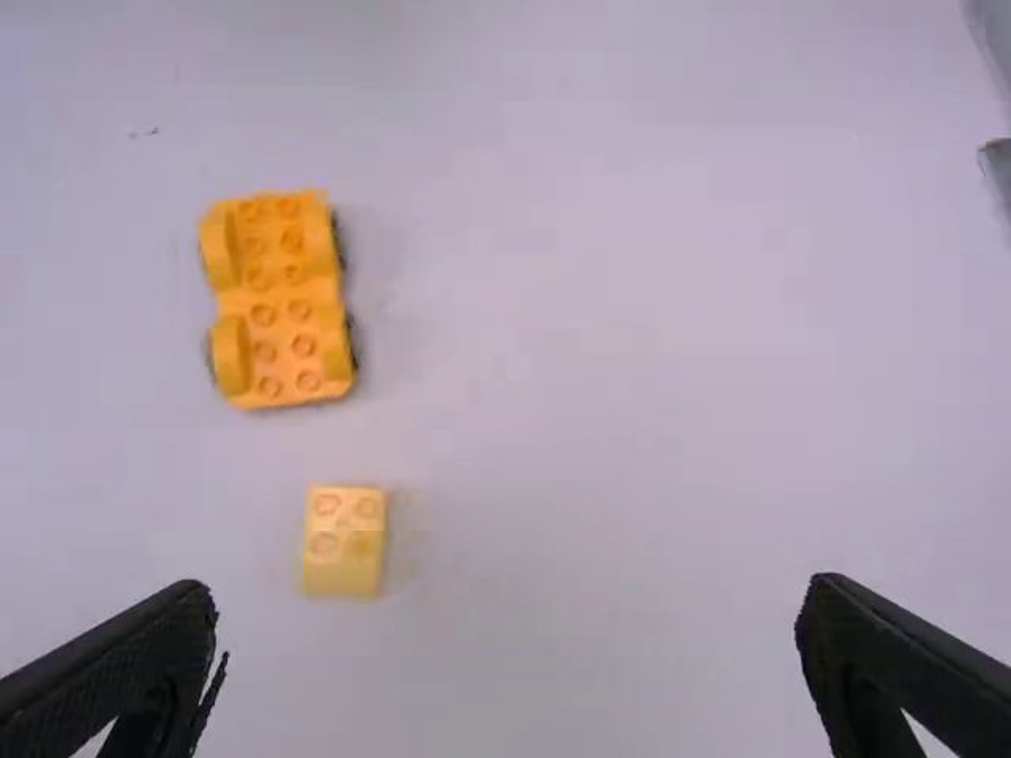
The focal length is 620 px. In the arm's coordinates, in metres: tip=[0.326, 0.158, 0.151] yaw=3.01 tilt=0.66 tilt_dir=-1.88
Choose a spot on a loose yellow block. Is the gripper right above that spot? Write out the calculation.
Loose yellow block: at (343, 542)
Spot straight below the gripper: (456, 546)
Error right in the picture ~ -0.047 m
Error up in the picture ~ 0.004 m
Picture right, in the arm's axes = (cos(yaw), sin(yaw)) = (cos(3.01), sin(3.01)) = (-0.991, 0.131)
Picture up, in the arm's axes = (-sin(yaw), cos(yaw)) = (-0.131, -0.991)
Move = error right * picture right + error up * picture up = -0.047 * (-0.991, 0.131) + 0.004 * (-0.131, -0.991) = (0.046, -0.010) m
Goal = tip + move = (0.326, 0.158) + (0.046, -0.010) = (0.372, 0.148) m
Length of the move = sqrt(0.046**2 + (-0.010)**2) = 0.047 m
Lined up (within 0.02 m)? 0.047 >= 0.02, so no
